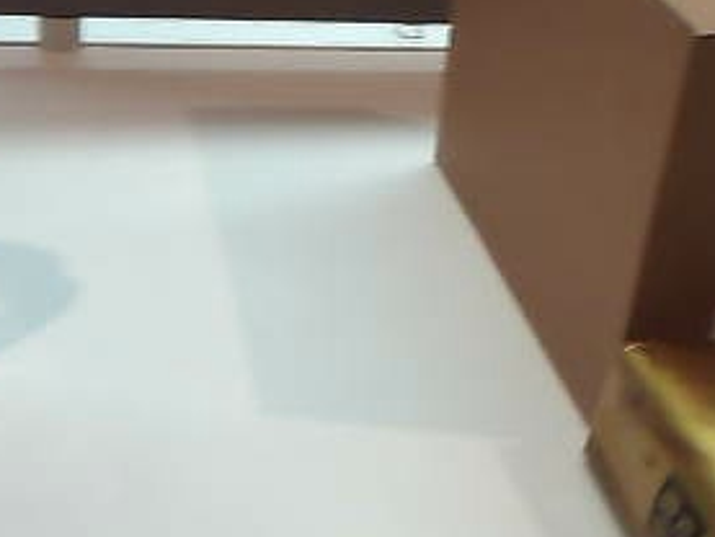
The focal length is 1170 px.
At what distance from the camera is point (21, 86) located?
26.13 inches

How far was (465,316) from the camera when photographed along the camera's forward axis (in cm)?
52.0

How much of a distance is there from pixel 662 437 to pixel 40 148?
35.9 cm

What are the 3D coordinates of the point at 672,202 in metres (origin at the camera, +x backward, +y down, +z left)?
(-0.390, -0.022, -0.107)

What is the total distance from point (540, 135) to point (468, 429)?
0.127 meters

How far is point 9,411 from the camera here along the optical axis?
1.456ft

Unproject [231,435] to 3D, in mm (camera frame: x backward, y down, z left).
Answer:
(-442, 61, 45)

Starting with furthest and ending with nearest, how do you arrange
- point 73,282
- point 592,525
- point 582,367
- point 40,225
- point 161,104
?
point 161,104, point 40,225, point 73,282, point 582,367, point 592,525

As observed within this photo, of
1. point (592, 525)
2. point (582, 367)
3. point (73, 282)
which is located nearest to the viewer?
point (592, 525)

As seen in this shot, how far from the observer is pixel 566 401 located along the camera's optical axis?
474mm

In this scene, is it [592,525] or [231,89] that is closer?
[592,525]

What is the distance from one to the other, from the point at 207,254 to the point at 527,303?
14.6cm

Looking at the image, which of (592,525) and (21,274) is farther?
(21,274)

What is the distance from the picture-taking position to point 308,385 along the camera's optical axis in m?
0.469

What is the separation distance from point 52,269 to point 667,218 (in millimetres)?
266

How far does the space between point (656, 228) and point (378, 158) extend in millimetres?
263

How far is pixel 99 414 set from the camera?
446 mm

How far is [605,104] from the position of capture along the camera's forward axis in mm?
421

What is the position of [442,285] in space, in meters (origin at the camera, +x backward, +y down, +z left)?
(-0.539, 0.008, -0.039)

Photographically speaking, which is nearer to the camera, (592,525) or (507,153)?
(592,525)

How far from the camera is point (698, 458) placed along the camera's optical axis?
1.208ft

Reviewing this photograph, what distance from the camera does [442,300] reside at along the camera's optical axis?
0.529m

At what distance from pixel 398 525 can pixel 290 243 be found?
184 mm
